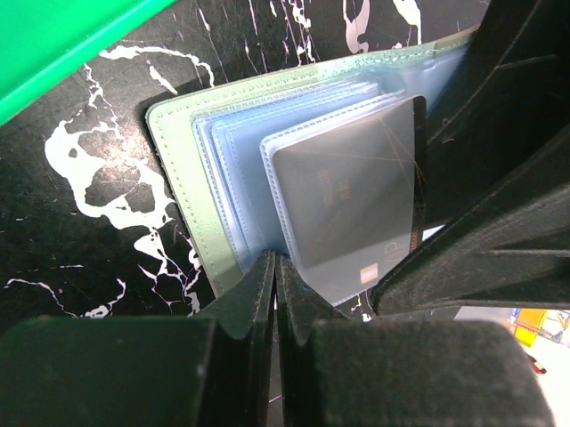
Prompt: Which side of the image has the card holder at pixel (178, 169) in it, right or left?
Response: left

Prompt: Would panning the wrist camera slightly right bring the card holder at pixel (178, 169) nearer the image centre?
Response: no

